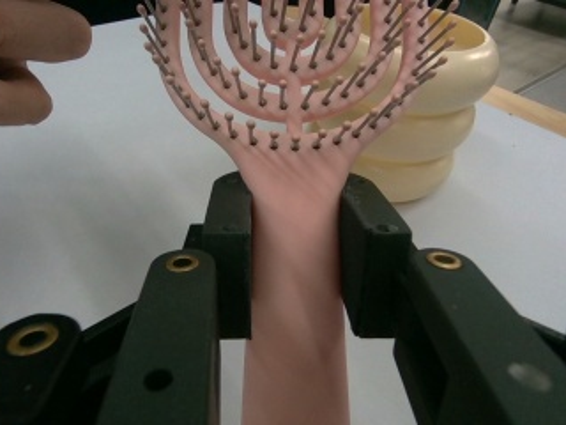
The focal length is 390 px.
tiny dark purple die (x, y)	Can't see any tiny dark purple die.
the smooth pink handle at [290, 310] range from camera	9.3 cm.
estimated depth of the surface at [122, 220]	23.0 cm.
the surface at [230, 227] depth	7.9 cm.
